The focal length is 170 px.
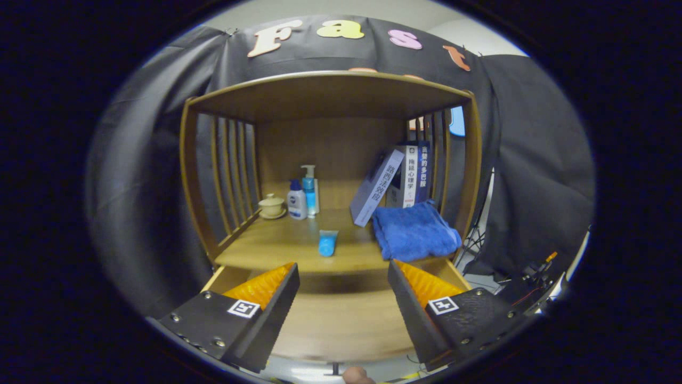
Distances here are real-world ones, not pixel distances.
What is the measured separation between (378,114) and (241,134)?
0.429m

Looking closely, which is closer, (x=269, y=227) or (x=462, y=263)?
(x=269, y=227)

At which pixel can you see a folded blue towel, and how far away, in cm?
[414, 230], 33.2 cm

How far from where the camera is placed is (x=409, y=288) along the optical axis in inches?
3.65

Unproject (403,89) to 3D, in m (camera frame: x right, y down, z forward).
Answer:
(0.112, -0.241, 0.260)

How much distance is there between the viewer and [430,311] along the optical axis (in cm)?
6.2

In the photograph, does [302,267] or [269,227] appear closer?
[302,267]

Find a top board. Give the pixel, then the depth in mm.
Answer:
[330,93], 297 mm

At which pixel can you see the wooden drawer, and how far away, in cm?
(341, 325), 27.4 cm

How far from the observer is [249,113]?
1.187ft

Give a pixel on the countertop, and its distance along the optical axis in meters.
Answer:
(277, 245), 0.378 meters

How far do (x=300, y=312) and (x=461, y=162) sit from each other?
3.074 feet

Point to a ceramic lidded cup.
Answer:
(272,206)

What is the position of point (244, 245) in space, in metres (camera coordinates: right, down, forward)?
(-0.249, 0.130, 0.366)

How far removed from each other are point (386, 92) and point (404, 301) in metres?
0.378

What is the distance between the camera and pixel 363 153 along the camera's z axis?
58.1 cm

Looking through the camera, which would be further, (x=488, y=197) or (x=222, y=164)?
(x=488, y=197)

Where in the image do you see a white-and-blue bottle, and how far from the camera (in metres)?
(297, 201), 0.511 metres

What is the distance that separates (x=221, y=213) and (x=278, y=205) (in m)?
0.194

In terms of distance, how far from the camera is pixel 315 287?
388 mm

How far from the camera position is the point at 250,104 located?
296 millimetres

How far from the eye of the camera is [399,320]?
272 mm

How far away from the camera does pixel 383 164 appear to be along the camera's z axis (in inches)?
18.06
